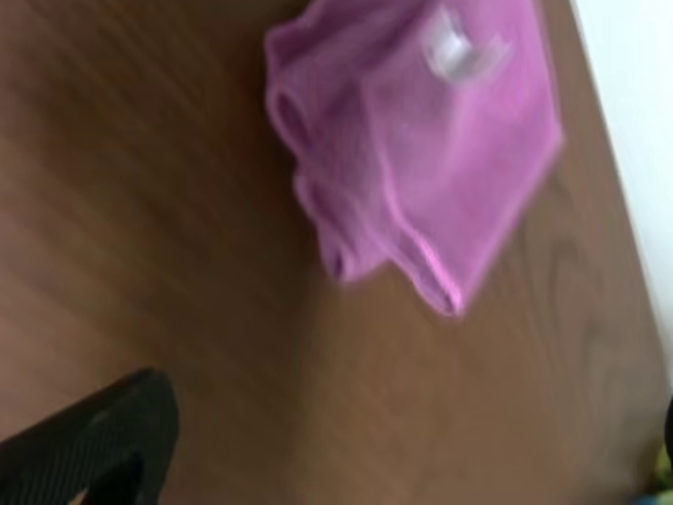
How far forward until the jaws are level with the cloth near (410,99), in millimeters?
Approx. 141 mm.

